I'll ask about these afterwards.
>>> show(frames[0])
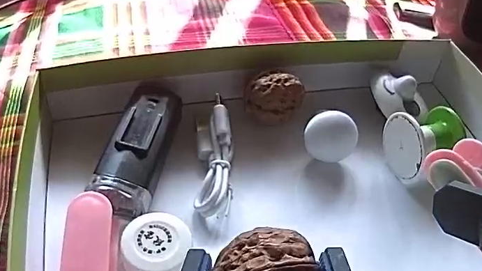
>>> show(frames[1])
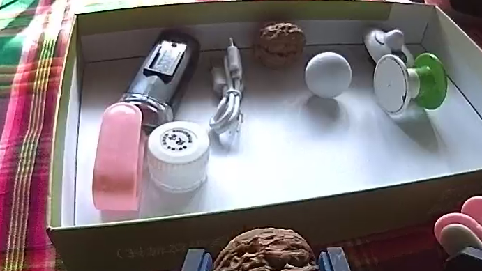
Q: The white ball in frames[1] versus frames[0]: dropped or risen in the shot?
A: Risen
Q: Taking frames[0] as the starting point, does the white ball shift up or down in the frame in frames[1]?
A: Up
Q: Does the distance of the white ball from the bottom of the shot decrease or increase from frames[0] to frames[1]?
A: Increase
